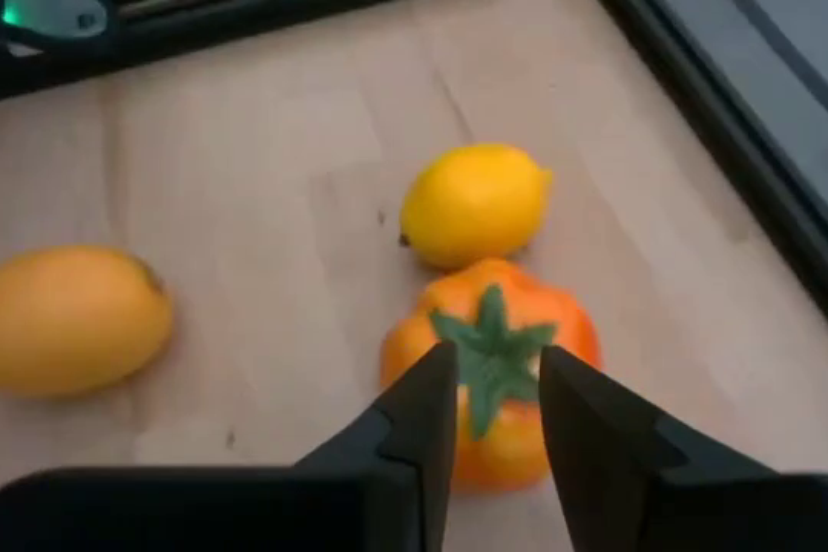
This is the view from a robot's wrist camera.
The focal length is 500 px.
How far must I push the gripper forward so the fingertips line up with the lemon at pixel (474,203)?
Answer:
9.8 cm
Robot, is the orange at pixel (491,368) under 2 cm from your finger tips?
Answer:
no
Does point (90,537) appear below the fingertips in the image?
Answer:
yes
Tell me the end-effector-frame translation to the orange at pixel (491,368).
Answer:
0.1 cm to the left, then 2.4 cm down, then 3.7 cm forward
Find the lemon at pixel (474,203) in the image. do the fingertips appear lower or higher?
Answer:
lower
